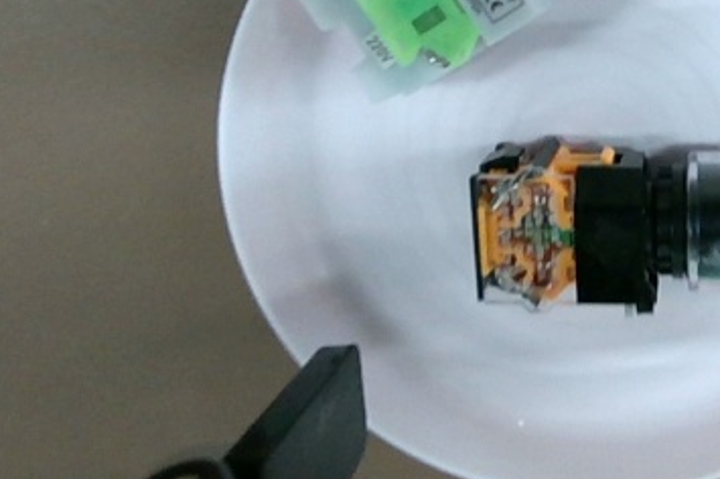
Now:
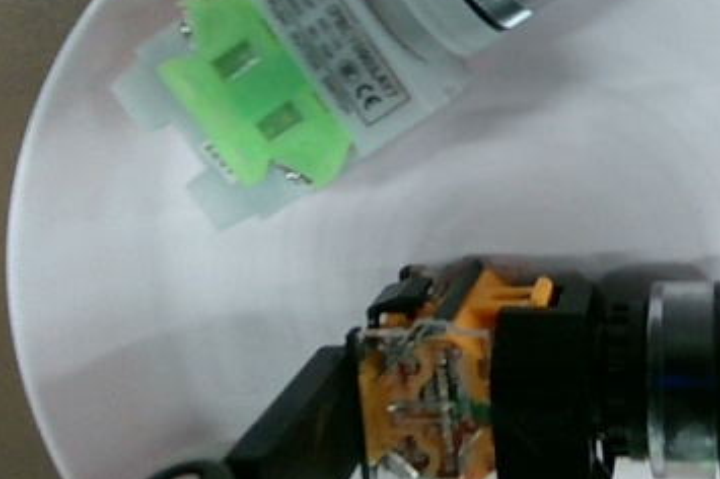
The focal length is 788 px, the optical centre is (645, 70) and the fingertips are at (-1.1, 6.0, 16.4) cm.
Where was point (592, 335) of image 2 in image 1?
[645, 187]
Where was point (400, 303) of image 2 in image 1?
[503, 161]
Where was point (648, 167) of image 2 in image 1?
[685, 69]
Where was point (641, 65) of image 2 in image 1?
out of view
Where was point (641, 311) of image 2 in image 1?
[682, 171]
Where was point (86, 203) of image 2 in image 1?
[269, 88]
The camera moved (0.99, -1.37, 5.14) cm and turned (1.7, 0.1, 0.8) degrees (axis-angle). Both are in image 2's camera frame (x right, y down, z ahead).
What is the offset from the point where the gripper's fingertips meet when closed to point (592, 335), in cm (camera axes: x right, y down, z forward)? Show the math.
Match in image 1: (645, 187)
Lens distortion: small
Corrected for the turn = (645, 187) rotated by (-1.7, -0.1, -0.8) degrees = (645, 211)
Disparity in y = 211 − 335 = -124 px
Pixels from centre = 211 − 70 = 141 px
Depth = (focal length × move down − pixels from centre × move ahead) ÷ disparity = (788 × (-1.37) − 141 × 5.14) ÷ (-124) = (-1079.56 − 724.74) ÷ (-124) = -1804.3 ÷ (-124) = 14.6 cm
Right of the camera = (x − centre x) × depth ÷ focal length = (592 − 645) × 14.6 ÷ 788 = -1.0 cm
Down from the camera = (y − centre y) × depth ÷ focal length = (335 − 70) × 14.6 ÷ 788 = 4.9 cm
From the fingertips = (right, down, depth) − fingertips = (-1.0, 4.9, 14.6) − (-1.1, 6.0, 16.4) = (0.1, -1.1, -1.8) cm
If I closed now, would that point be between the fingertips? maybe
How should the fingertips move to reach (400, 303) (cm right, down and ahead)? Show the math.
Match in image 1: (503, 161)
Lens distortion: small
Corrected for the turn = (503, 161) rotated by (-1.7, -0.1, -0.8) degrees = (502, 187)
Disparity in y = 187 − 303 = -116 px
Pixels from centre = 187 − 70 = 117 px
Depth = (focal length × move down − pixels from centre × move ahead) ÷ disparity = (788 × (-1.37) − 117 × 5.14) ÷ (-116) = (-1079.56 − 601.38) ÷ (-116) = -1680.94 ÷ (-116) = 14.5 cm
Right of the camera = (x − centre x) × depth ÷ focal length = (400 − 645) × 14.5 ÷ 788 = -4.5 cm
Down from the camera = (y − centre y) × depth ÷ focal length = (303 − 70) × 14.5 ÷ 788 = 4.3 cm
From the fingertips = (right, down, depth) − fingertips = (-4.5, 4.3, 14.5) − (-1.1, 6.0, 16.4) = (-3.4, -1.7, -1.9) cm
If I closed now, would that point be between the fingertips? no
